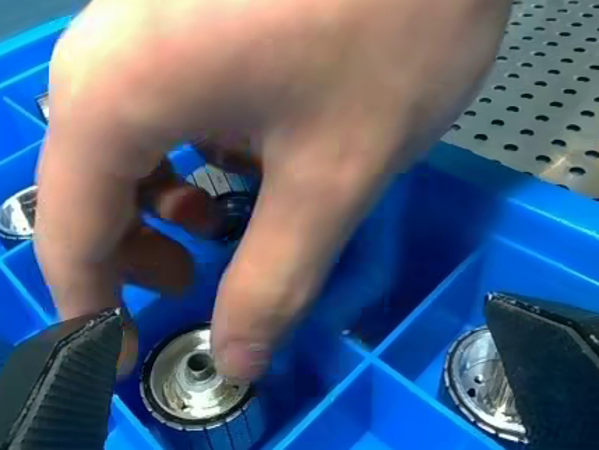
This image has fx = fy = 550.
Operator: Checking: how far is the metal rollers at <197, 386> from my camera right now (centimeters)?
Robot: Depth: 14.4 centimetres.
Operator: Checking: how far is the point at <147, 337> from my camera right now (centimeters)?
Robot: Depth: 16.0 centimetres.
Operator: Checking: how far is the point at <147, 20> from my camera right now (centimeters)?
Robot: Depth: 9.2 centimetres.
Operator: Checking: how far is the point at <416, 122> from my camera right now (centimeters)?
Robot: Depth: 10.6 centimetres.
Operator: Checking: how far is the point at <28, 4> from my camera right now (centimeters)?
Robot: Depth: 46.1 centimetres.
